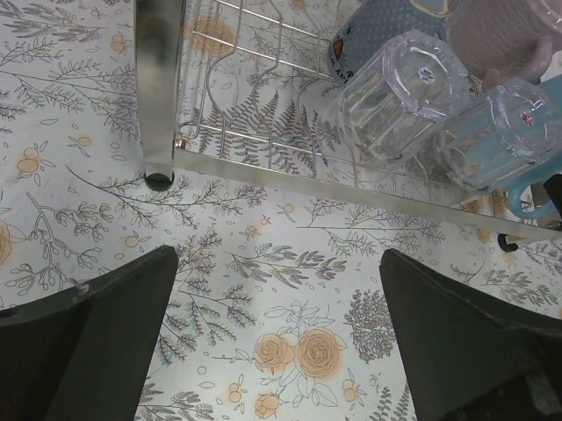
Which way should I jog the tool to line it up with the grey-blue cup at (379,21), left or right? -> Right.
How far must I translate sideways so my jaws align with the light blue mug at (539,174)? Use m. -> Right by 0.23 meters.
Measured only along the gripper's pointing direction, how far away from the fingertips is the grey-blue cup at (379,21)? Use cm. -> Approx. 19 centimeters.
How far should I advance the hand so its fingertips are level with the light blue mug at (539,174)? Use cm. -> Approx. 14 centimeters.
